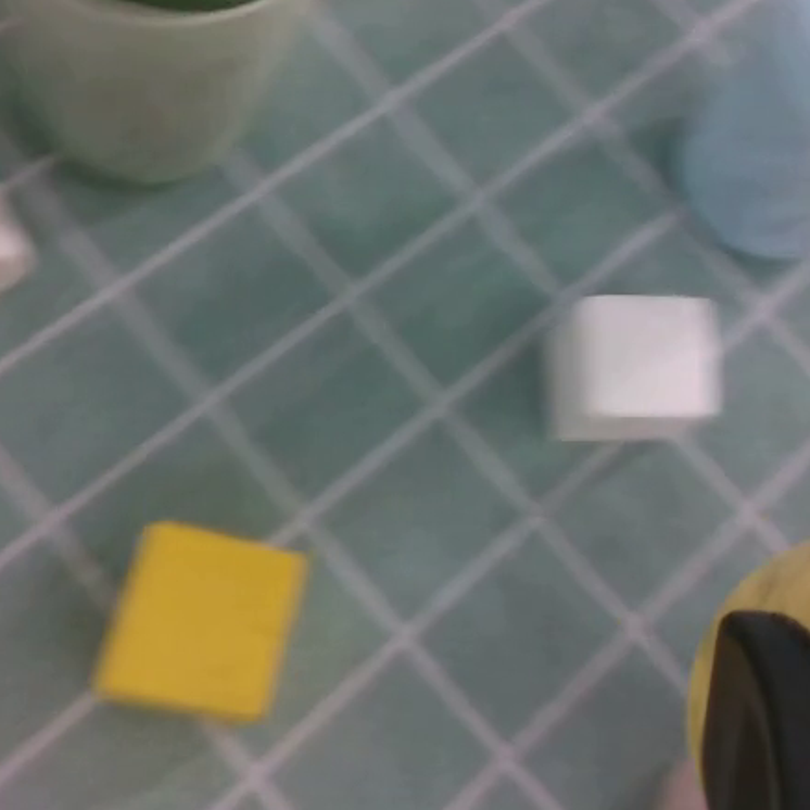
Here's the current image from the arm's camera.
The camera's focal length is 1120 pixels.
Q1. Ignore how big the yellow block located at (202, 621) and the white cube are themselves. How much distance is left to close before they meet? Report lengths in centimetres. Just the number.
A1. 9

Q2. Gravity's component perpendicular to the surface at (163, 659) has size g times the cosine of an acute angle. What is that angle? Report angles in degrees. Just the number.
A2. 1

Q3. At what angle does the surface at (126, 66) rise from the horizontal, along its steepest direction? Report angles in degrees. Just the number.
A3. 83

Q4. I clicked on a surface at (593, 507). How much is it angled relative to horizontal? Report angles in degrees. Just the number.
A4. 0

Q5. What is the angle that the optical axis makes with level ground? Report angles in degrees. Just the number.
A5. 66

